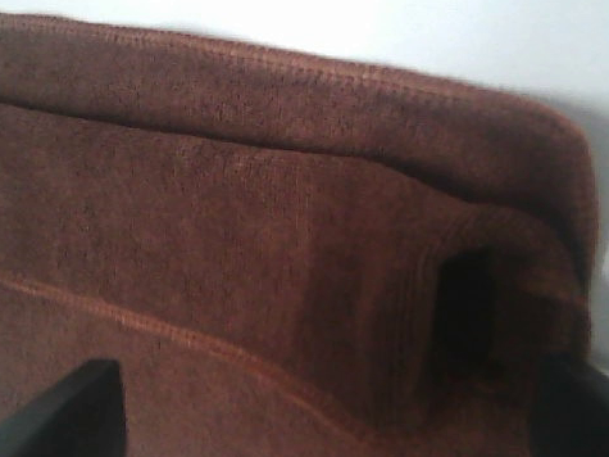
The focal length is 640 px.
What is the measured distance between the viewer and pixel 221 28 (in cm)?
17.4

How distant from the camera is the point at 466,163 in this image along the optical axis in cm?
13.8

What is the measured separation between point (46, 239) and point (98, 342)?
0.122ft

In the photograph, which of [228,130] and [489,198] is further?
[228,130]

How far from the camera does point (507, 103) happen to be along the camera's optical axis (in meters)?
0.132

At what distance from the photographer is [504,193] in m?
0.134

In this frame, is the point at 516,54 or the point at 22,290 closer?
the point at 516,54

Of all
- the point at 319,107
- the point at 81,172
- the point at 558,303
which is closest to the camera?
the point at 558,303

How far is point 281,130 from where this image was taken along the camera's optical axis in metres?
0.162

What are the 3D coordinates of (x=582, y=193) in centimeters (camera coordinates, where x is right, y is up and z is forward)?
(5.5, 0.7, 12.6)

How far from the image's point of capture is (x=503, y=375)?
133 mm

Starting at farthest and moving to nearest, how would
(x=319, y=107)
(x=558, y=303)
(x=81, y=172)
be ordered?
(x=81, y=172) > (x=319, y=107) > (x=558, y=303)

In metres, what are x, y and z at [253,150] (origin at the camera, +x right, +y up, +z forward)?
(-0.013, 0.020, 0.163)

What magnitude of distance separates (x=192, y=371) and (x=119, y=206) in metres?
0.052

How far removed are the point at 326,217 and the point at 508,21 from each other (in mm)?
59

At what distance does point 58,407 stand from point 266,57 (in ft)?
0.328

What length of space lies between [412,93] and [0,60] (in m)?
0.146

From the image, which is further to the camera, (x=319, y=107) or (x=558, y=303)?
(x=319, y=107)

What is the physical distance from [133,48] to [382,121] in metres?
0.081

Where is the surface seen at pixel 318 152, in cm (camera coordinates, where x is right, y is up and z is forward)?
(0.3, 1.9, 15.8)

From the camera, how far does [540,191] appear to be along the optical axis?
0.130 metres

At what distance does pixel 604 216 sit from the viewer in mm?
130

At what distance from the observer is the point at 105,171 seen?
19.0 centimetres
